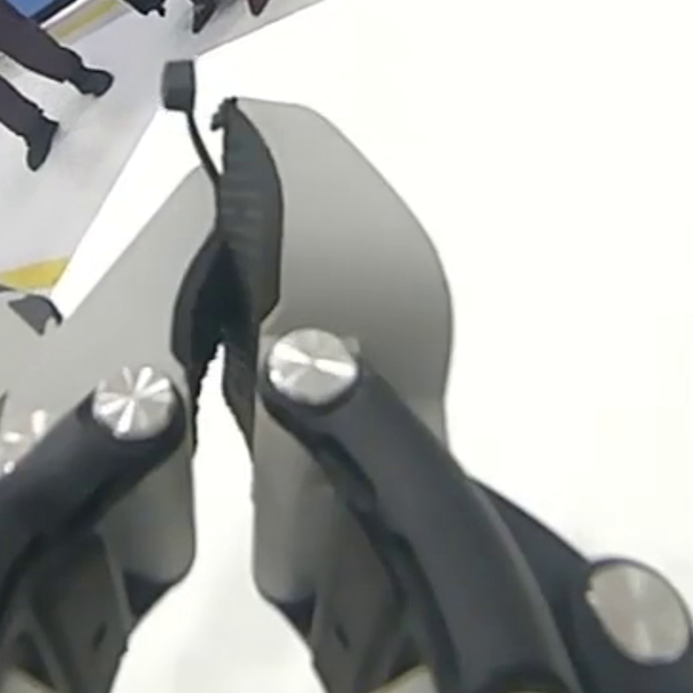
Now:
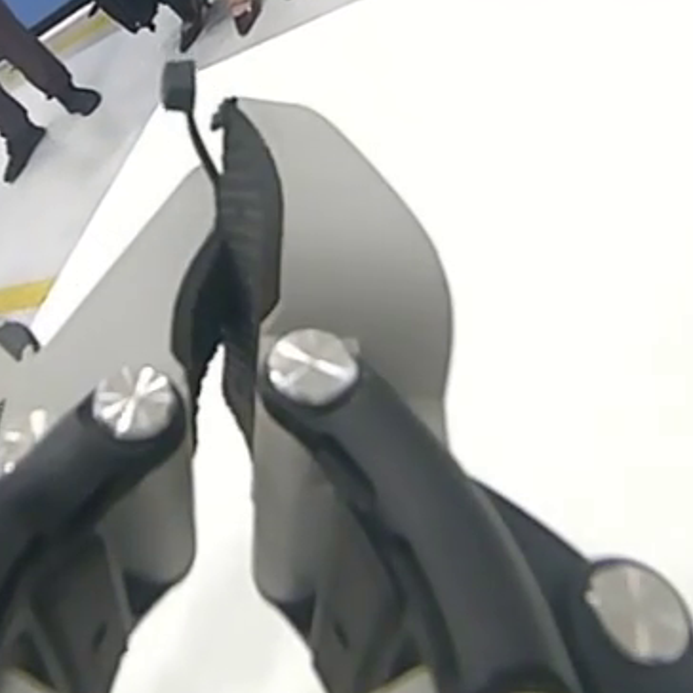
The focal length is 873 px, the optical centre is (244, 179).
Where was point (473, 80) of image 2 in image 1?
[487, 60]
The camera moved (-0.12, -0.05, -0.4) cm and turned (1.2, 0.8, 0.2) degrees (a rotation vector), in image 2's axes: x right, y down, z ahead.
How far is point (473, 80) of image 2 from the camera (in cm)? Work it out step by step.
In image 1: (487, 60)
Lens distortion: small
Without the rotation = (487, 60) rotated by (-1.2, -0.8, -0.2) degrees = (473, 78)
Shift in y = 78 - 80 = -2 px, too small to triangulate
Depth ≈ 45.5 cm
